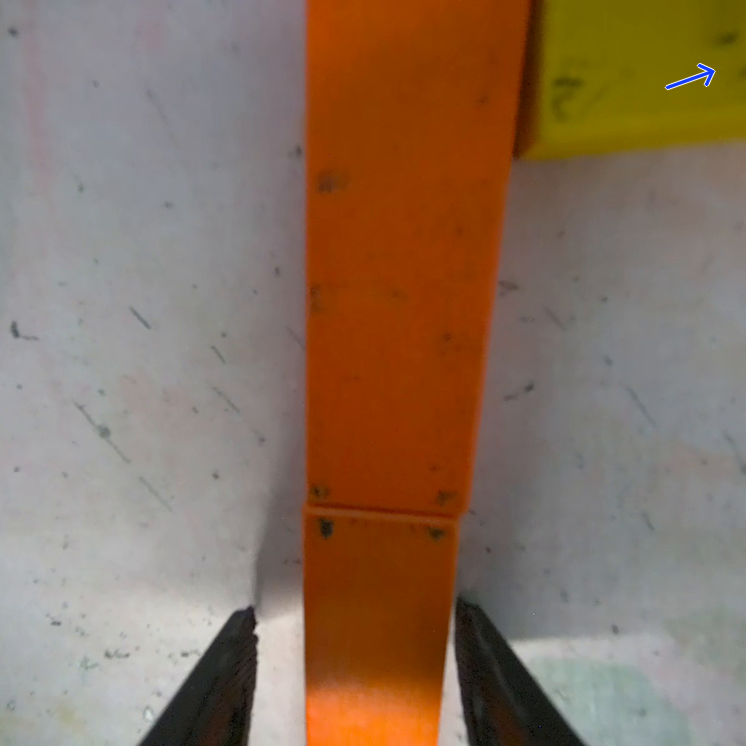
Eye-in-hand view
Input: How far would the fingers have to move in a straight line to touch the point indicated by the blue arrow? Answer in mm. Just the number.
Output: 108
